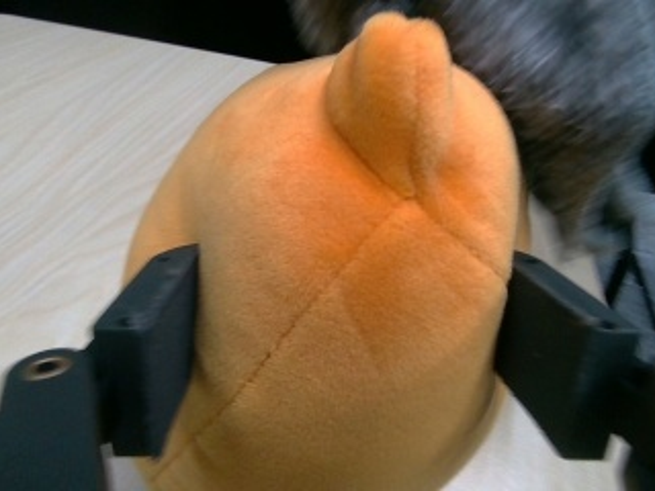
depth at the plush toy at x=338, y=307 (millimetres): 73
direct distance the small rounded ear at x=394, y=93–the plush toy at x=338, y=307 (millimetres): 35
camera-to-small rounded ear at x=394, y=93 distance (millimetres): 68
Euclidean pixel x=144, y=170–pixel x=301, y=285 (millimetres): 234
